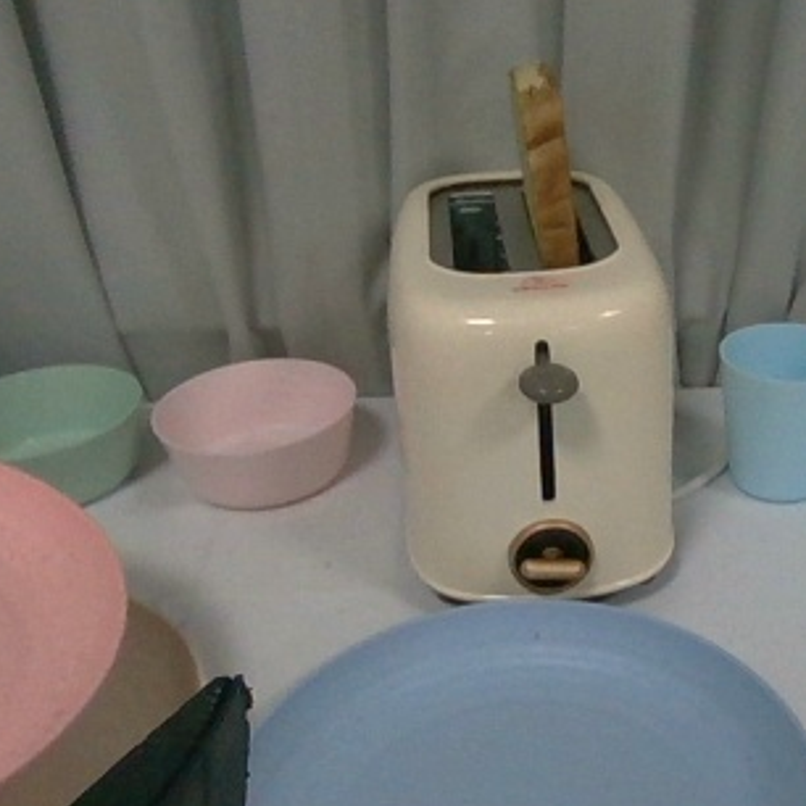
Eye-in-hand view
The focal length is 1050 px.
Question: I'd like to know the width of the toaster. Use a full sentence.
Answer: The physical width of the toaster comes out to 12.7 cm.

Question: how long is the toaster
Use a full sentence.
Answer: Along its longest axis, the toaster measures 19.0 cm.

